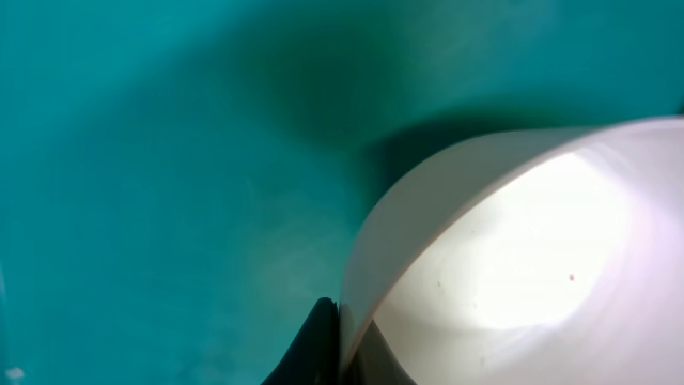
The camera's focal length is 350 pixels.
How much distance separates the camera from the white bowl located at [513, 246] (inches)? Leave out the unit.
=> 4.8
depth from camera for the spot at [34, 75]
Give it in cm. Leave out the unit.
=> 11.9
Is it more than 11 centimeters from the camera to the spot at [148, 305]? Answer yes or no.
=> Yes
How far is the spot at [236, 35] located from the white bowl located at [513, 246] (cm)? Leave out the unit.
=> 11.9
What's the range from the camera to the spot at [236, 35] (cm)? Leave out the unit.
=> 11.2
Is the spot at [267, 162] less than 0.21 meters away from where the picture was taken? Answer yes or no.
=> Yes
